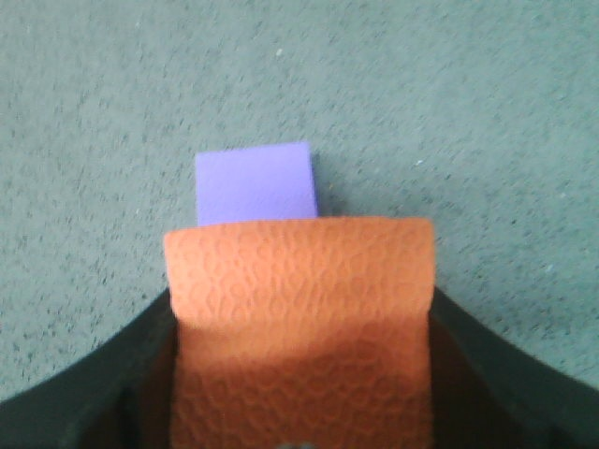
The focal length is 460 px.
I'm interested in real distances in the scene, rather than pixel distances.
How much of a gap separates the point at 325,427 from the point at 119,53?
327 millimetres

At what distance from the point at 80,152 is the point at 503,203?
27.7cm

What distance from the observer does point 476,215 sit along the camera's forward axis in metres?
0.281

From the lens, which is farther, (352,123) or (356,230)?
(352,123)

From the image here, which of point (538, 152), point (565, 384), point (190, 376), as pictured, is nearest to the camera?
point (565, 384)

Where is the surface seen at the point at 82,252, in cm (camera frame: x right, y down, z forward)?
(-13.6, 3.0, 29.0)

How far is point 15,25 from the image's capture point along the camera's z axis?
1.179ft

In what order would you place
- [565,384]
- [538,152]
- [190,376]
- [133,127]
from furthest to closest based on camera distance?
[133,127] > [538,152] > [190,376] > [565,384]

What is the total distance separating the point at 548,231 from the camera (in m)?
0.274

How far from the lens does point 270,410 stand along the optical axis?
0.091m

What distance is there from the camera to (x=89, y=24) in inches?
13.96

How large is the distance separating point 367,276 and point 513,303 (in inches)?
7.91

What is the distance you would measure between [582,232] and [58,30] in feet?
1.282

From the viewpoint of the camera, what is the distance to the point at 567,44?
0.319 metres

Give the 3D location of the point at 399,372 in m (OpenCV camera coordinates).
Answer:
(0.020, 0.034, 0.094)

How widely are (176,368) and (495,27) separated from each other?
0.327 metres

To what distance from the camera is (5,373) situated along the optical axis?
26.7cm

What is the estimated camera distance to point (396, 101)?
31.2 centimetres

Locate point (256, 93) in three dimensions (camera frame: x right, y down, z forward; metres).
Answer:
(-0.030, -0.077, 0.321)

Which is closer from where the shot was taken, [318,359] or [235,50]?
[318,359]

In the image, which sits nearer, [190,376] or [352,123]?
[190,376]

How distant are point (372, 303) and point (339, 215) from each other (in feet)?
0.626

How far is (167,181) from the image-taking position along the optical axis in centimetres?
30.2
